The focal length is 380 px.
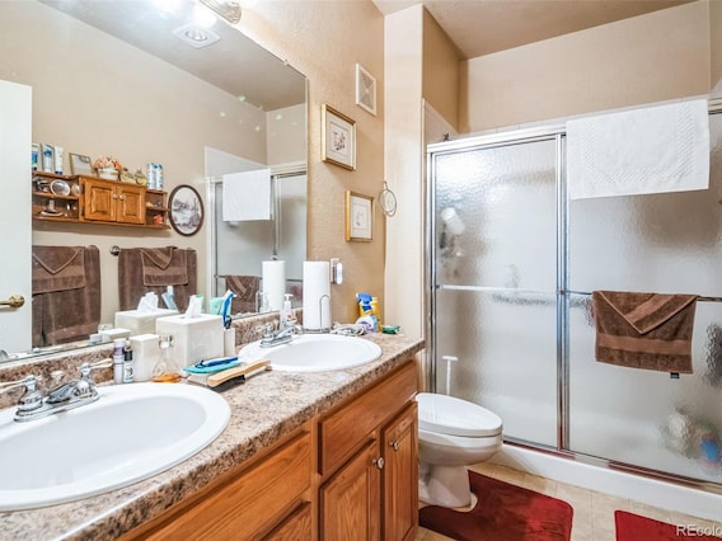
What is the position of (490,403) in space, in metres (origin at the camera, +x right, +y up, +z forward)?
(0.75, -0.77, 2.20)

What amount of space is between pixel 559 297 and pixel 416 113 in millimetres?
1283

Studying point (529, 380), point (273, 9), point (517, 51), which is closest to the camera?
point (273, 9)

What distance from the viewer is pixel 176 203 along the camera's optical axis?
1.13 metres

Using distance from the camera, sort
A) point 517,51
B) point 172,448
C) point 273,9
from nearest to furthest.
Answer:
point 172,448
point 273,9
point 517,51

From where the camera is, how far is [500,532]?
160cm

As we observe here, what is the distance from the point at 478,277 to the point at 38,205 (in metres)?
1.96

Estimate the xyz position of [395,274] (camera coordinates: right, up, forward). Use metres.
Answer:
(0.21, -0.03, 2.27)

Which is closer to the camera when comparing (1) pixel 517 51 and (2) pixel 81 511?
(2) pixel 81 511

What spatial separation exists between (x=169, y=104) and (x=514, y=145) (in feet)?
5.61

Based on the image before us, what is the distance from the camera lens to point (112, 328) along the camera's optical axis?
0.98 metres

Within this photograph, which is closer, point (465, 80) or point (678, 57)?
point (678, 57)

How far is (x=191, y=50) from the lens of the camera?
119 cm

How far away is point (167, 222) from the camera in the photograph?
3.66 ft

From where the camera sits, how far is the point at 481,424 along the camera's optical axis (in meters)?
1.67

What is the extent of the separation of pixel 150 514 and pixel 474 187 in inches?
82.7

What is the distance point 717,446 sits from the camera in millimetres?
1726

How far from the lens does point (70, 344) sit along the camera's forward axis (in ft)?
2.92

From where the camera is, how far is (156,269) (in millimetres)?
1087

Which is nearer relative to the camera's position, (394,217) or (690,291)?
(690,291)

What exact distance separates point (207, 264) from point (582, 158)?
1760 mm

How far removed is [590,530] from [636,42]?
2.70m

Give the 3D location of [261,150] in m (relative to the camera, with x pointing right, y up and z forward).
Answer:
(-0.39, 0.46, 1.45)
